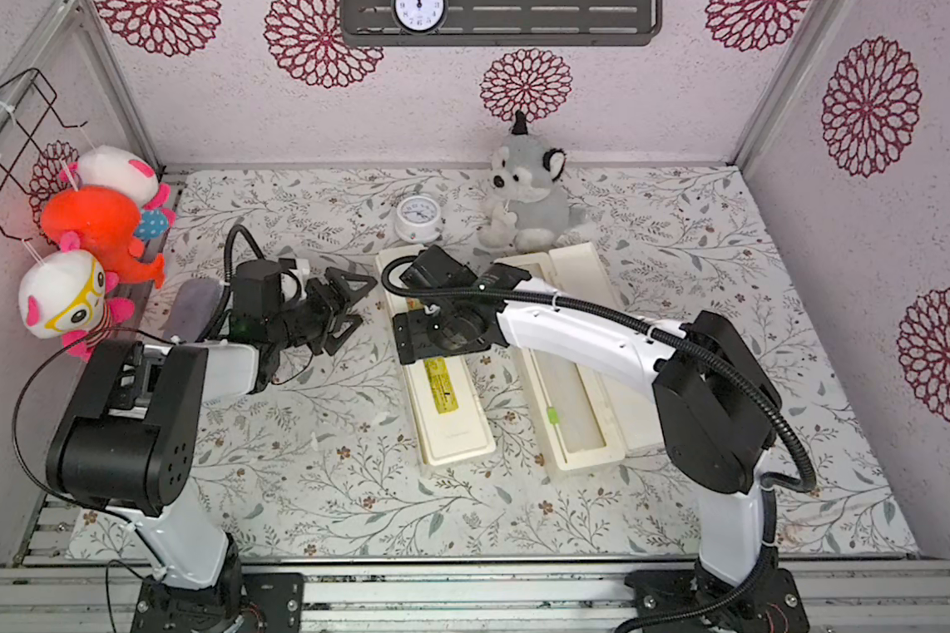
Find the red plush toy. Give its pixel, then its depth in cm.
(103, 220), 89.0 cm
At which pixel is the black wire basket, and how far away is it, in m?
(7, 121), 0.794 m
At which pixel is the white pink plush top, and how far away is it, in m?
(120, 170), 0.965 m
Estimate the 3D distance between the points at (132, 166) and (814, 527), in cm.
110.1
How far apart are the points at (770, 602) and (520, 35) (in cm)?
82.7
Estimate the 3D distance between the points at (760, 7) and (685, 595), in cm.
89.2
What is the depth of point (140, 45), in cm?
106.5
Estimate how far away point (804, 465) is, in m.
0.434
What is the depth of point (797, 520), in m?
0.823
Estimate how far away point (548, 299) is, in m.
0.601
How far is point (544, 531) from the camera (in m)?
0.815
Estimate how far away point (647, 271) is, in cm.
108.6
